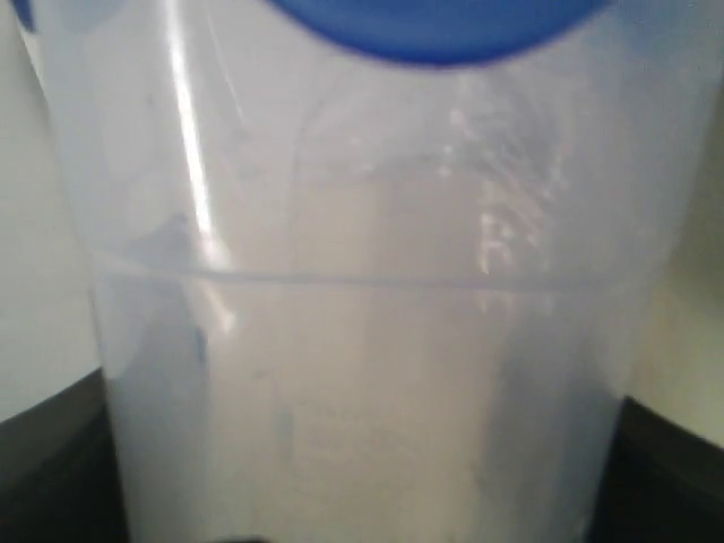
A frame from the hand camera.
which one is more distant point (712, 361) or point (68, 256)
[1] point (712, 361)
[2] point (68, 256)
2

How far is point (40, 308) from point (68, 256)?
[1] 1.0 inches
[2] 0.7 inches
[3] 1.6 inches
3

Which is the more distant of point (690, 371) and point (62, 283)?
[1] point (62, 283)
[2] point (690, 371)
1

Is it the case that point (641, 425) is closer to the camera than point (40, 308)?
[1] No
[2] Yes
2

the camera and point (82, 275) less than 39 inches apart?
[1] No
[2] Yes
2

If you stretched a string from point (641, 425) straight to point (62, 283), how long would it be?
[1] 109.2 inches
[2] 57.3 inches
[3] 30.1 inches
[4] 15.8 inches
4

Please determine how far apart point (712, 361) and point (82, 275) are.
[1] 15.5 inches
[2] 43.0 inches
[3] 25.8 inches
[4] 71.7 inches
1

